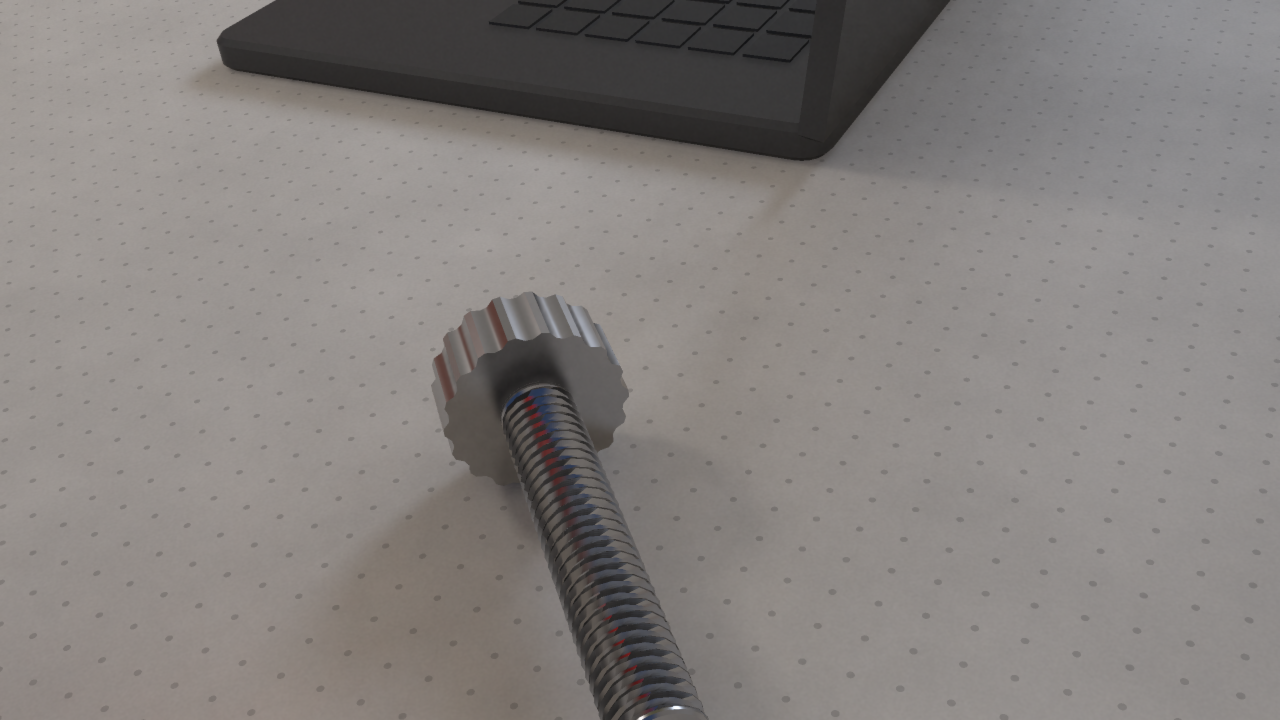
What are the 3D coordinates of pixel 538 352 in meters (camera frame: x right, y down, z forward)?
(-0.020, -0.001, 0.258)

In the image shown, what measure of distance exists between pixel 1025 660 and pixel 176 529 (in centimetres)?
17.2

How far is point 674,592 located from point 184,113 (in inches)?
11.13

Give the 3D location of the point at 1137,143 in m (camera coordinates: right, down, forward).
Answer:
(0.140, -0.061, 0.371)

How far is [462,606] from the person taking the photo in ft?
0.825

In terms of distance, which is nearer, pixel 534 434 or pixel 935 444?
pixel 534 434

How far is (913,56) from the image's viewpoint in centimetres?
43.0

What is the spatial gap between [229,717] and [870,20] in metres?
0.251

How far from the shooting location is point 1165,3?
1.462 feet

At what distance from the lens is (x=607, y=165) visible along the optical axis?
0.388 m

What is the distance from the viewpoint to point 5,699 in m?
0.243

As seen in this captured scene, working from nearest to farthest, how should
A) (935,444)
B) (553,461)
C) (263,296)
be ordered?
(553,461) < (935,444) < (263,296)

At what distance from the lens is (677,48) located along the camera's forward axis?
16.61 inches

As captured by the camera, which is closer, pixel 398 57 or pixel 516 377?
pixel 516 377

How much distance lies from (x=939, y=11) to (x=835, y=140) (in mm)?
99

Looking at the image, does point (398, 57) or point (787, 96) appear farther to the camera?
point (398, 57)

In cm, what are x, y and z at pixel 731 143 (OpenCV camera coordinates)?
(2.7, -6.3, 38.5)

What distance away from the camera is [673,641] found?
213mm

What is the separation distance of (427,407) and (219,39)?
0.228 m

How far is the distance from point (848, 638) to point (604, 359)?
0.072 meters

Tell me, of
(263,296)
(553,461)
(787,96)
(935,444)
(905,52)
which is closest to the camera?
(553,461)

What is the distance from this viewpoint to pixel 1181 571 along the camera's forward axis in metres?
0.243

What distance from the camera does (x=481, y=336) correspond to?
0.259 m
